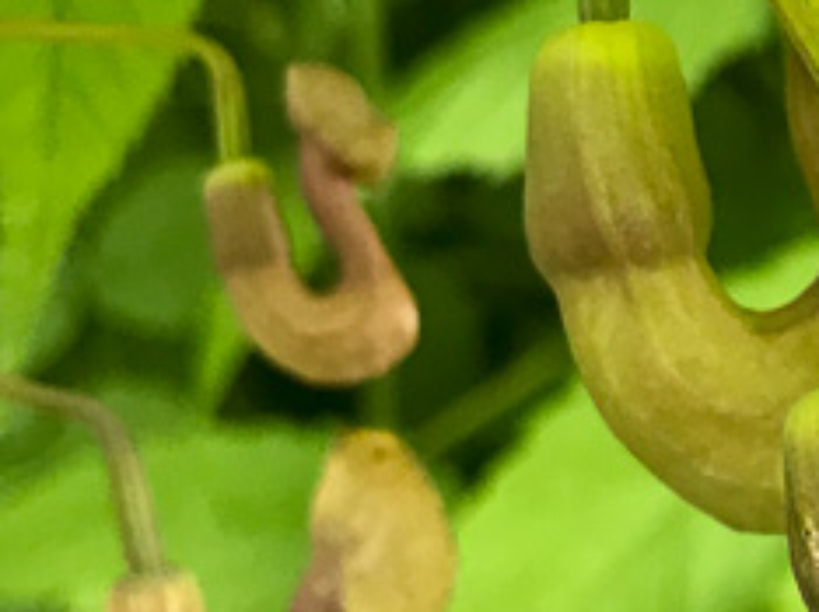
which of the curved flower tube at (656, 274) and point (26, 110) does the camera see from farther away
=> Point (26, 110).
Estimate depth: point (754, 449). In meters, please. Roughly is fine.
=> Around 0.19m.
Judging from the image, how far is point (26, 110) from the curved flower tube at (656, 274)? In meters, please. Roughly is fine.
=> Around 0.11m.
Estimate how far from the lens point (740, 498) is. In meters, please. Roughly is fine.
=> Around 0.19m.
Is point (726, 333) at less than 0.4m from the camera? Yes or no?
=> Yes.
